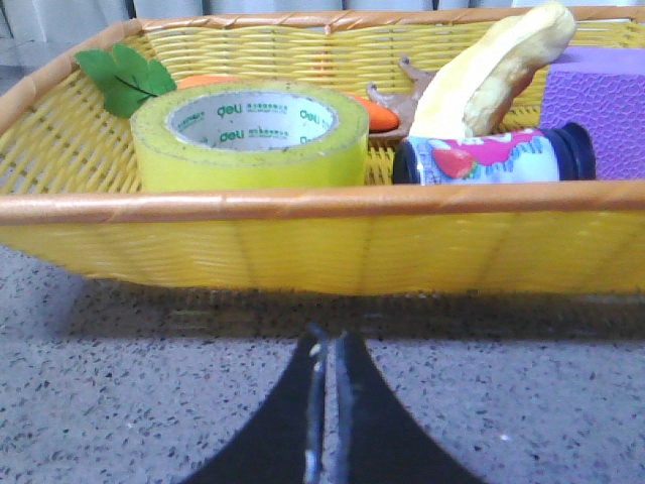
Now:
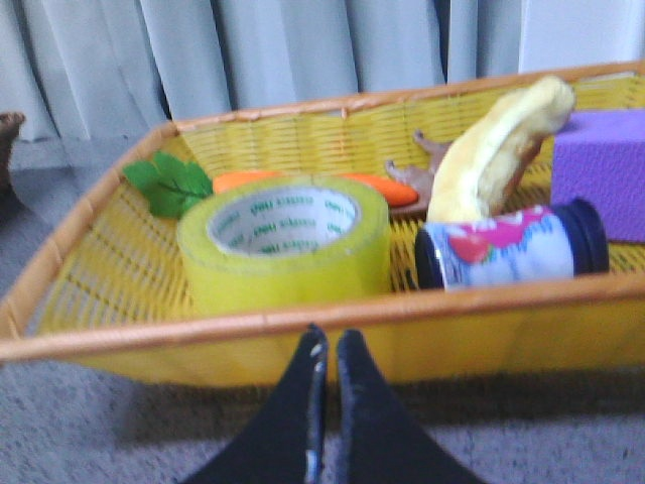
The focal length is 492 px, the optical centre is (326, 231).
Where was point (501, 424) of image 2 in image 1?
[466, 341]
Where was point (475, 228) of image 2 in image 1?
[460, 142]
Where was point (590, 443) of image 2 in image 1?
[556, 364]
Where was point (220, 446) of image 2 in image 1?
[163, 344]
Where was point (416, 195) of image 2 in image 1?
[397, 120]
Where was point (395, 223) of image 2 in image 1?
[371, 149]
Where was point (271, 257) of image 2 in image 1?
[236, 152]
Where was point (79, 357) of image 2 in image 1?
[4, 229]
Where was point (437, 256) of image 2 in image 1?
[418, 168]
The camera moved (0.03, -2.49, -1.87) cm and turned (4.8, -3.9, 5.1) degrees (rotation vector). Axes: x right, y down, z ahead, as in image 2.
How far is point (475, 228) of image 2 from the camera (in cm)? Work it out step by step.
Same point in image 1: (460, 142)
Lens distortion: small
Without the rotation = (460, 142) rotated by (-4.8, 3.9, -5.1) degrees = (488, 170)
Disparity in y = 170 - 228 = -58 px
Pixels from centre = 170 - 231 = -61 px
Depth = (focal length * move down - pixels from centre * move ahead) / disparity = (492 * (-2.49) - (-61) * (-1.87)) / (-58) = (-1225.08 - 114.07) / (-58) = -1339.15 / (-58) = 23.1 cm
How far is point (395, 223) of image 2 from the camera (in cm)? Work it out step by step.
Same point in image 1: (371, 149)
Lens distortion: small
Without the rotation = (371, 149) rotated by (-4.8, 3.9, -5.1) degrees = (399, 185)
Disparity in y = 185 - 223 = -38 px
Pixels from centre = 185 - 231 = -46 px
Depth = (focal length * move down - pixels from centre * move ahead) / disparity = (492 * (-2.49) - (-46) * (-1.87)) / (-38) = (-1225.08 - 86.02) / (-38) = -1311.1 / (-38) = 34.5 cm
